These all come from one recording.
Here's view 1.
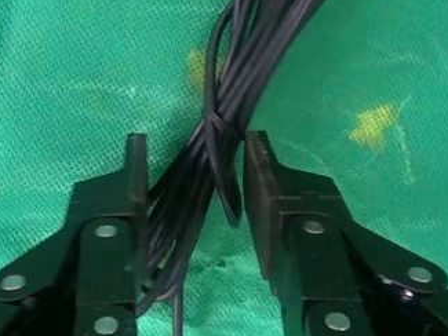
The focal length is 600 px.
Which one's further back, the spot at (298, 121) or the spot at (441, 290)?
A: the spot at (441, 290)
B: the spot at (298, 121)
B

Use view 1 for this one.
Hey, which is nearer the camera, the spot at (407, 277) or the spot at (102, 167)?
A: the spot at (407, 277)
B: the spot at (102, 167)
A

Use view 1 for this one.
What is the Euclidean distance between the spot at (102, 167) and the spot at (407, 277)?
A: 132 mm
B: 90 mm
B

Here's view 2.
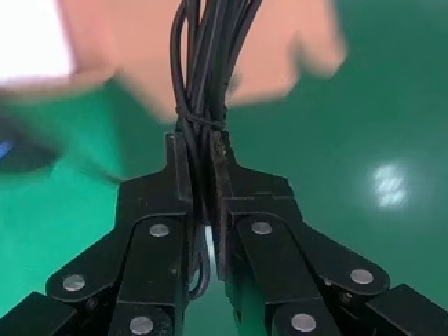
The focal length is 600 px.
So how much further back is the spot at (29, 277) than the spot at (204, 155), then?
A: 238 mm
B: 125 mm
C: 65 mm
A

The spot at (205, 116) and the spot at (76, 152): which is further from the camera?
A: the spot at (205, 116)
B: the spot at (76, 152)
B

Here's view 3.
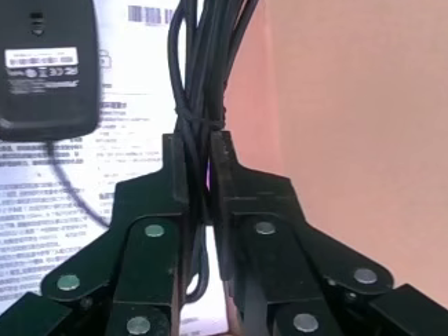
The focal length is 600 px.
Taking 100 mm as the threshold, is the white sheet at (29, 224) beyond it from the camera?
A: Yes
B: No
A

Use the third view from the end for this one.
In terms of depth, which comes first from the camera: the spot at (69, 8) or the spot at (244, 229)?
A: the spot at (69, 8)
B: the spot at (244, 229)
A

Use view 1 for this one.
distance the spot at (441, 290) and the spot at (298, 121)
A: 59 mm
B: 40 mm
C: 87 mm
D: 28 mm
C

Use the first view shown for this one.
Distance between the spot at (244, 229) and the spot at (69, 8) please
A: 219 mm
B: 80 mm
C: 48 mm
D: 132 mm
B

